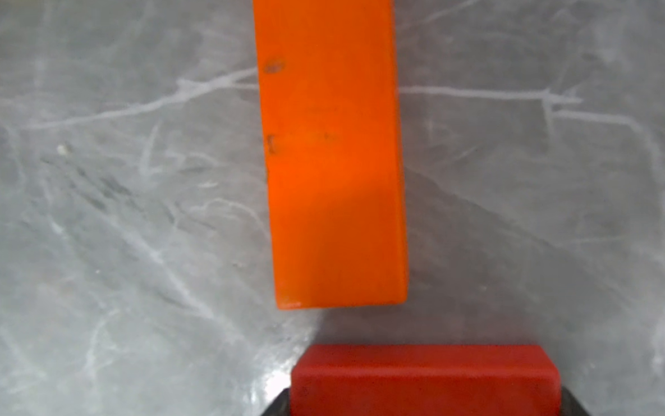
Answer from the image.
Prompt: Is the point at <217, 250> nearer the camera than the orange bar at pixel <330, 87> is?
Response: no

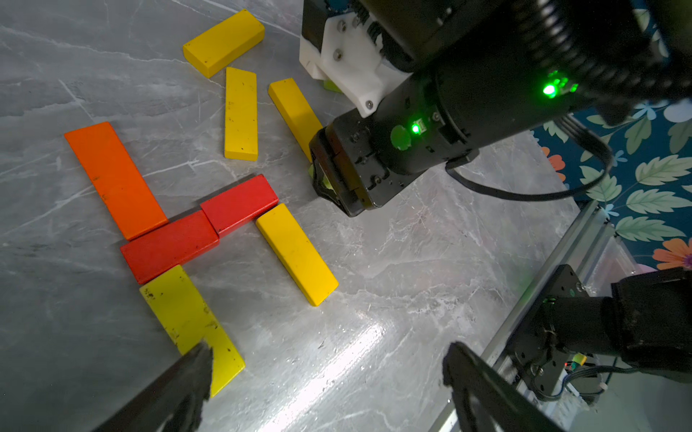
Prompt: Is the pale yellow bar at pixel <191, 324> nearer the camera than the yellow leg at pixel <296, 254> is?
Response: yes

